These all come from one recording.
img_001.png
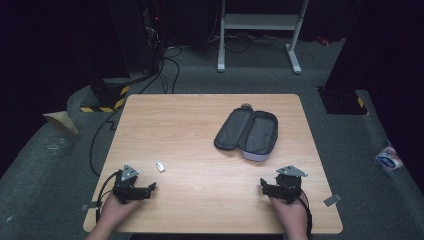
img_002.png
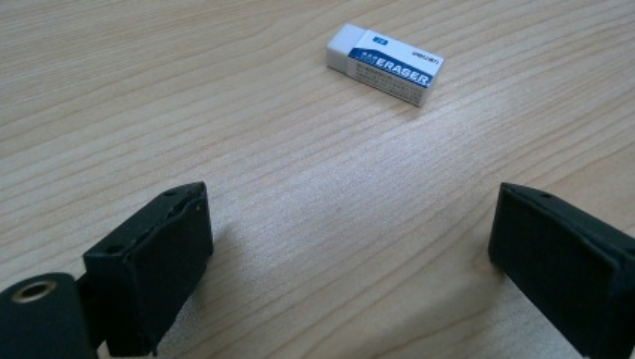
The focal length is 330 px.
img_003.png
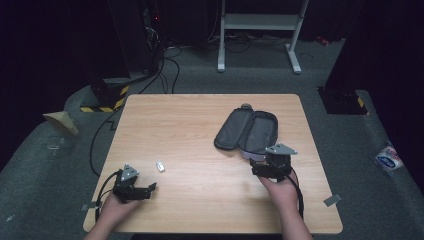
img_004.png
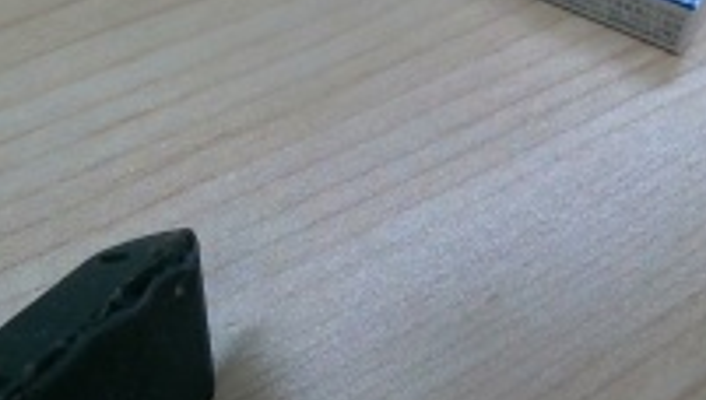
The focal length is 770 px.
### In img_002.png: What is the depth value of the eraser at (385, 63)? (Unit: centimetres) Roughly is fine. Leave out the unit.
12

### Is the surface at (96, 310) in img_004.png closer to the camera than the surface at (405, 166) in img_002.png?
Yep.

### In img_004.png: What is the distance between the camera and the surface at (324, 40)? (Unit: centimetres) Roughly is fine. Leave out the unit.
13

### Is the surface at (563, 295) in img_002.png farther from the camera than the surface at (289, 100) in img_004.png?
Nope.

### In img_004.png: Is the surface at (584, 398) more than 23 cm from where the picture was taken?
Nope.

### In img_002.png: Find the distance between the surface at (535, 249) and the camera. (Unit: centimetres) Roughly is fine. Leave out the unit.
7

